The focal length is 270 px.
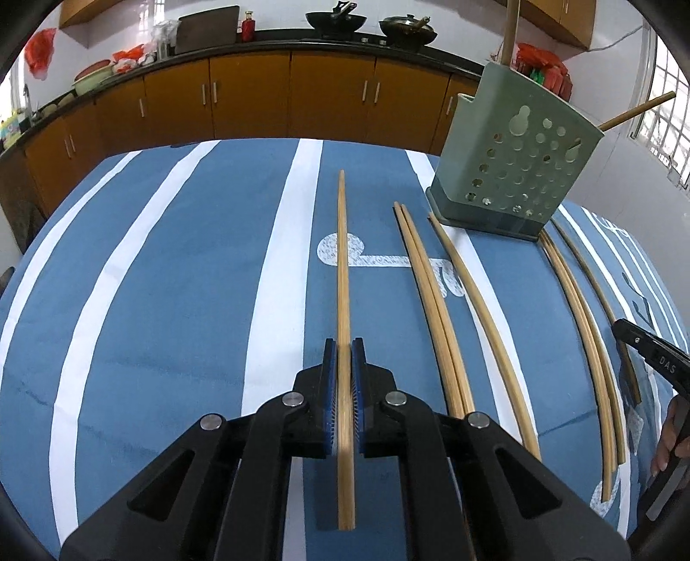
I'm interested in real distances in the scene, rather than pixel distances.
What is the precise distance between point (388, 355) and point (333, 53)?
1.256 metres

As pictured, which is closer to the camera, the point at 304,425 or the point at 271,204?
the point at 304,425

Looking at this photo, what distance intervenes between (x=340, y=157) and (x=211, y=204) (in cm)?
14.5

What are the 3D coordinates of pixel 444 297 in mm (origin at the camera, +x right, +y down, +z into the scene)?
(65, 11, 163)

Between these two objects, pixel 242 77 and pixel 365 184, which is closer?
pixel 365 184

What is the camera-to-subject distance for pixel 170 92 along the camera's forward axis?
0.828 m

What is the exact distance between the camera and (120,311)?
0.122m

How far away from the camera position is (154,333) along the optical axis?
0.120m

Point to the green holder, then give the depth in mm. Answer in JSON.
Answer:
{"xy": [513, 160], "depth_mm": 160}

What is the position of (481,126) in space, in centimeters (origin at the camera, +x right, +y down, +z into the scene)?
(9.6, -10.7, 14.4)

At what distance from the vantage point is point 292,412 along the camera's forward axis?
0.069 meters

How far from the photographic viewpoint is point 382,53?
33.90 inches

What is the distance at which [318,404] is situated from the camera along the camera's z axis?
7.5 cm

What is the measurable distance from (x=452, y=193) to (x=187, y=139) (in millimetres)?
1400

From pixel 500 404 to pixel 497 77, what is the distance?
0.200 m

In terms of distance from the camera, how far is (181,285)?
14.2 centimetres

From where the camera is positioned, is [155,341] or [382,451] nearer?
[382,451]

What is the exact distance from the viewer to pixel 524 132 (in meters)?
0.139
